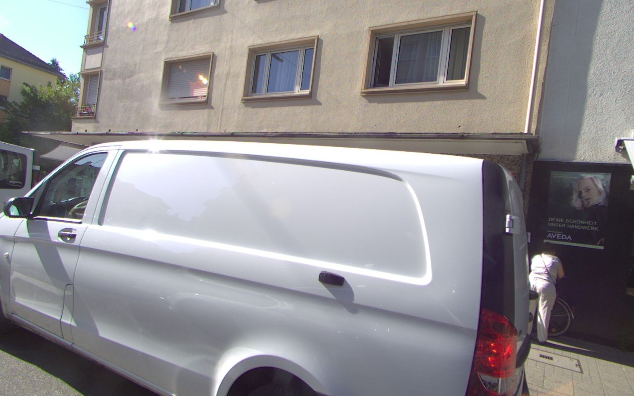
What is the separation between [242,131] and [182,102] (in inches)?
108

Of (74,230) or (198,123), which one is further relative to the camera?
(198,123)

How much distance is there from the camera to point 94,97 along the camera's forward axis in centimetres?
1540

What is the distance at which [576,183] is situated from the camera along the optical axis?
6317 millimetres

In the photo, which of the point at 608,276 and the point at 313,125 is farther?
the point at 313,125

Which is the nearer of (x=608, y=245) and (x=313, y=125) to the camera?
(x=608, y=245)

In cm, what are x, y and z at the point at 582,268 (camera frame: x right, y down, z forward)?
(429, 110, 604)

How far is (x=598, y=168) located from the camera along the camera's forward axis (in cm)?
615

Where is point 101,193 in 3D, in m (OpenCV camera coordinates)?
(-1.59, -0.03, 2.87)

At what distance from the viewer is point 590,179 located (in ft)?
20.4

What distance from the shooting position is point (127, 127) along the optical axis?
13578 mm

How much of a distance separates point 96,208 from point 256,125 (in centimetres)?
775

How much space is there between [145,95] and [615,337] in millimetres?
13845

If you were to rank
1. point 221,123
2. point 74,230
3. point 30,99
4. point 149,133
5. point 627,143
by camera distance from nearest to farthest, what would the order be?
1. point 74,230
2. point 627,143
3. point 221,123
4. point 149,133
5. point 30,99

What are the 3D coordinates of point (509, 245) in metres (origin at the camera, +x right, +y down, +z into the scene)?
(0.76, 0.18, 1.49)

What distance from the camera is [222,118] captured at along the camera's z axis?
11037 mm

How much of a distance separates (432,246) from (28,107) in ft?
144

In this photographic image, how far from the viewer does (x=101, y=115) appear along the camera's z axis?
47.6ft

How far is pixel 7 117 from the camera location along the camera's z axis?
3960 cm

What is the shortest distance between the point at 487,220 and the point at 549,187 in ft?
19.6

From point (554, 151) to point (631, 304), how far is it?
2611 mm

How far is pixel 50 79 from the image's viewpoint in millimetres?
42526

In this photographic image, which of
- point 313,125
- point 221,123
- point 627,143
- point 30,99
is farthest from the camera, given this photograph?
point 30,99
